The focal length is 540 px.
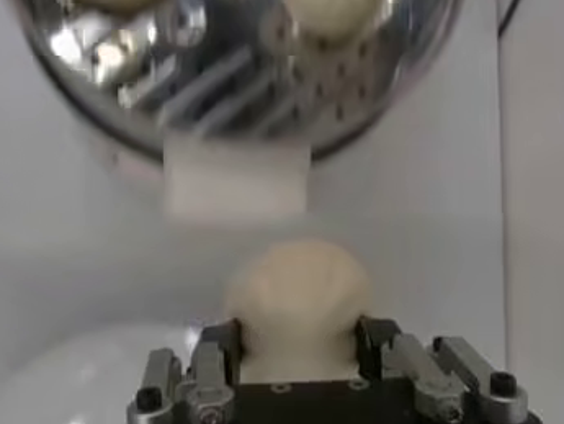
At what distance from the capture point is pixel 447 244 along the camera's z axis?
0.56 m

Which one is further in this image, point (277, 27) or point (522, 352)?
point (522, 352)

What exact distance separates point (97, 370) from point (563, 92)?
1.887 ft

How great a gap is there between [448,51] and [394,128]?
11.7cm

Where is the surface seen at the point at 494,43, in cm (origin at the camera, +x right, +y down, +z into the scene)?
(24.2, -19.2, 61.5)

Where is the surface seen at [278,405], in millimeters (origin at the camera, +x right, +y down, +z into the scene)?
(-1, 56, 158)

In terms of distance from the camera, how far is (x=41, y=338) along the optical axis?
45.7 centimetres

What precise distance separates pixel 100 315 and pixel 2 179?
149mm

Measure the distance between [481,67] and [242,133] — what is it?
362 millimetres

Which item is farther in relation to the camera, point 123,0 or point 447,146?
point 447,146

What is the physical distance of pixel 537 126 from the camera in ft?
1.97

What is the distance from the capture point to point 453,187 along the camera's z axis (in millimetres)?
575

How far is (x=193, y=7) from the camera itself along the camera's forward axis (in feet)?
1.25

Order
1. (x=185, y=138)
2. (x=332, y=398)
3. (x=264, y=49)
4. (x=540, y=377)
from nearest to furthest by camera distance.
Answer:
(x=332, y=398), (x=185, y=138), (x=264, y=49), (x=540, y=377)

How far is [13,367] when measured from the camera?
1.468 feet

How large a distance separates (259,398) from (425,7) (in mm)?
297

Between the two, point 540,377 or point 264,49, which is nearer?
point 264,49

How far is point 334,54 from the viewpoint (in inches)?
15.57

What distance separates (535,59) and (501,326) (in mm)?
304

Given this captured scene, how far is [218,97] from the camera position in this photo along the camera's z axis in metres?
0.37

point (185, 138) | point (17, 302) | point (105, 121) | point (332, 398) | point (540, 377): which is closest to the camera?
point (332, 398)

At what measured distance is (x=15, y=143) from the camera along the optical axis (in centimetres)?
48.2

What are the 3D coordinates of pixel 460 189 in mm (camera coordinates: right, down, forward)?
(189, -24, 576)
